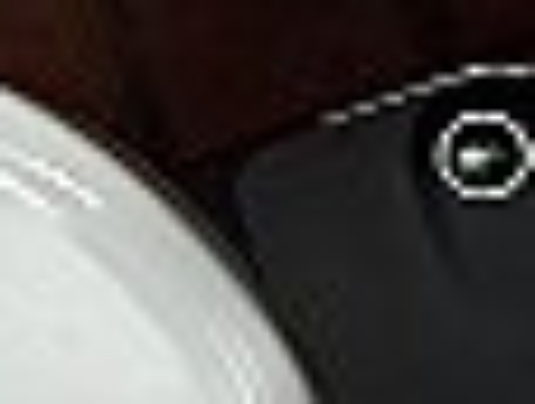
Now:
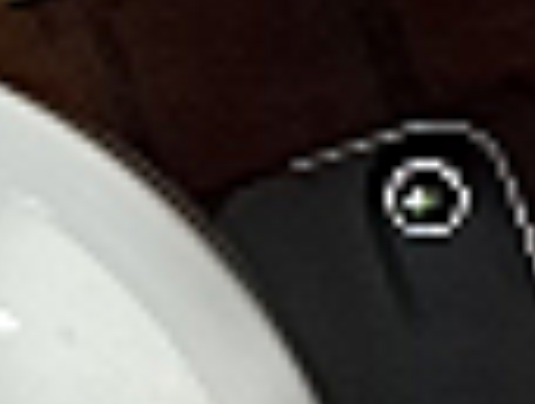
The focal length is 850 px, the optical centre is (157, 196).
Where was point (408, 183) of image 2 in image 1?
[462, 137]
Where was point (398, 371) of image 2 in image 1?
[449, 354]
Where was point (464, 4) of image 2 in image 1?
out of view
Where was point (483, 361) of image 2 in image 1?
out of view
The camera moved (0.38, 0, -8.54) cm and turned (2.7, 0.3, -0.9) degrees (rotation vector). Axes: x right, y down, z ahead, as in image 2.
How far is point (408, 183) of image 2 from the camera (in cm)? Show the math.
Same point in image 1: (462, 137)
Lens distortion: small
Corrected for the turn = (462, 137) rotated by (-2.7, -0.3, 0.9) degrees = (457, 182)
Disparity in x = 457 - 408 = 49 px
Pixels from centre = 457 - 157 = 300 px
Depth = (focal length × move right - pixels from centre × move ahead) / disparity = (850 × 0.38 - 300 × (-8.54)) / 49 = (323 - (-2562)) / 49 = 2885 / 49 = 58.9 cm
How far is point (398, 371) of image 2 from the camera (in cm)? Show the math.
Same point in image 1: (449, 354)
Lens distortion: small
Corrected for the turn = (449, 354) rotated by (-2.7, -0.3, 0.9) degrees = (444, 400)
Disparity in x = 444 - 398 = 46 px
Pixels from centre = 444 - 157 = 287 px
Depth = (focal length × move right - pixels from centre × move ahead) / disparity = (850 × 0.38 - 287 × (-8.54)) / 46 = (323 - (-2450.98)) / 46 = 2773.98 / 46 = 60.3 cm
